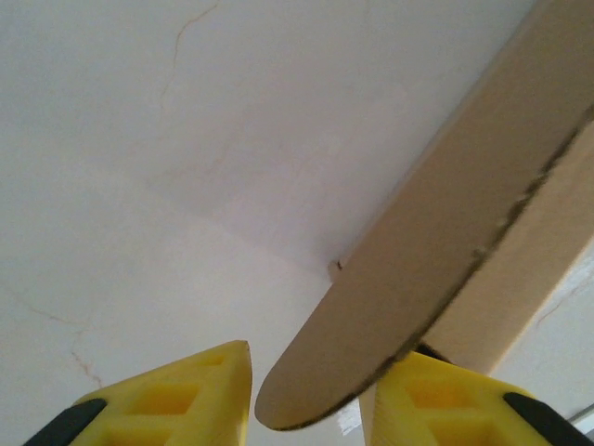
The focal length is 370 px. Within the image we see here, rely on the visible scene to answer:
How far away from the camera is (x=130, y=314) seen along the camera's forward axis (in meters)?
0.287

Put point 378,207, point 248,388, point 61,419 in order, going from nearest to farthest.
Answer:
point 61,419 → point 248,388 → point 378,207

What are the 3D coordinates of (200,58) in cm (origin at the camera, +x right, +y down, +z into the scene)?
(-7.9, -13.4, 29.6)

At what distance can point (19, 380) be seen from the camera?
0.292 metres

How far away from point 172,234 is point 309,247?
10.9cm

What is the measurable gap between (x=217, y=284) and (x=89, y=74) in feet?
0.679

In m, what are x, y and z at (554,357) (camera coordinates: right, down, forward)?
(0.184, 0.096, 0.258)

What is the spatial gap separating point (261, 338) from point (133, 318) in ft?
0.340

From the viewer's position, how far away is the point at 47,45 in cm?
30.9

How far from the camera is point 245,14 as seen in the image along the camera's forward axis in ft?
0.969

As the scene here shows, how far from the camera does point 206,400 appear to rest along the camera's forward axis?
6.3 cm

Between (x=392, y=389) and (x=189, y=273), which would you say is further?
(x=189, y=273)

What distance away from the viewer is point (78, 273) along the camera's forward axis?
0.293 meters

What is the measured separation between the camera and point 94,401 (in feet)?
0.207

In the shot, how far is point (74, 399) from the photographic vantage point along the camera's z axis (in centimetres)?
28.7

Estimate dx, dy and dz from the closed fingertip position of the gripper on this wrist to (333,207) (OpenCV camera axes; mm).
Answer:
(26, -46, 185)

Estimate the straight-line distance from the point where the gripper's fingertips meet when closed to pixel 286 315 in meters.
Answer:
0.186

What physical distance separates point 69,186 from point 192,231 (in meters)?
0.113

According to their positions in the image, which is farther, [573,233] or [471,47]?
[471,47]

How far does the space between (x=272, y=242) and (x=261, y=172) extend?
2.16 inches

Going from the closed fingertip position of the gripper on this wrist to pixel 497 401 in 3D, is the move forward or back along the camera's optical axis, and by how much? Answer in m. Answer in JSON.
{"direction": "back", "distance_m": 0.033}

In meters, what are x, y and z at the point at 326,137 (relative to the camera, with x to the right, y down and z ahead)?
(0.022, -0.066, 0.283)

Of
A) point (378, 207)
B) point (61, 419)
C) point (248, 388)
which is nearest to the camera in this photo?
point (61, 419)

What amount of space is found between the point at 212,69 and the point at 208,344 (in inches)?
8.59

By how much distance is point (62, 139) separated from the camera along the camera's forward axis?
0.302m

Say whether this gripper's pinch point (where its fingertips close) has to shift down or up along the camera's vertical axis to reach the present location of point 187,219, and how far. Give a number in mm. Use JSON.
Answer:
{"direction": "up", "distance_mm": 37}

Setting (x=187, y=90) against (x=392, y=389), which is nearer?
(x=392, y=389)
